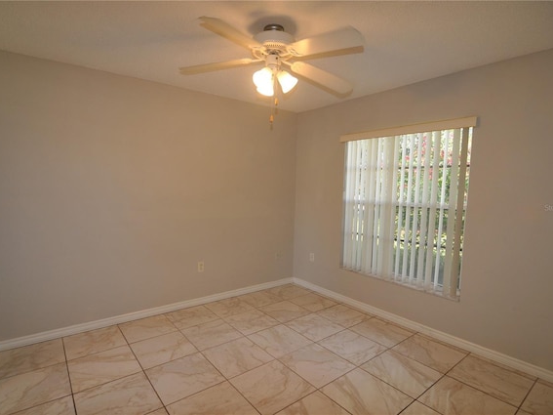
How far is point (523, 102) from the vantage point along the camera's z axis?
2.27 meters

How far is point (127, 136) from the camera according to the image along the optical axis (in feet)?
9.01

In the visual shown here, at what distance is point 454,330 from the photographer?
8.71 feet

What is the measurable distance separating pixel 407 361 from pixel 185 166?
107 inches

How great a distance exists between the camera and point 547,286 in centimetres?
219

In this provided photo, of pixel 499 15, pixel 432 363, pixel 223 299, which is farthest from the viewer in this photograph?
pixel 223 299

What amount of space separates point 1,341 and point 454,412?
3339 millimetres

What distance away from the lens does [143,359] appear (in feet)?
7.45

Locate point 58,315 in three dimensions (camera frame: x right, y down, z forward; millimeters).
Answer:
(-1907, 944, 2519)

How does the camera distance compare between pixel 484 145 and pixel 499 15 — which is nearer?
pixel 499 15

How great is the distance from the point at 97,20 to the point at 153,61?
59cm

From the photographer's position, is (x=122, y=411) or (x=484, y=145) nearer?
(x=122, y=411)

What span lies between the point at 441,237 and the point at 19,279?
362 centimetres

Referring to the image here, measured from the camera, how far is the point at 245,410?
1.81 metres

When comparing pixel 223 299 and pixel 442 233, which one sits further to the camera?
pixel 223 299

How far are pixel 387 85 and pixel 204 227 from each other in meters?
2.39

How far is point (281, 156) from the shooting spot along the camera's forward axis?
3.93 metres

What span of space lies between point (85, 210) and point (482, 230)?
339cm

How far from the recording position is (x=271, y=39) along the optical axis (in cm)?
165

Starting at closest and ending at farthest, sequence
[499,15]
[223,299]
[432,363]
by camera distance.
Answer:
[499,15], [432,363], [223,299]

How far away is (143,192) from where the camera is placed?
2875 millimetres

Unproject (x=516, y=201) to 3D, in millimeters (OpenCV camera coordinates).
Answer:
(1819, -45, 2309)

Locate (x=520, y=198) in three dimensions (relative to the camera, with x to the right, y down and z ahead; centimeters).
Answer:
(183, -7, 229)
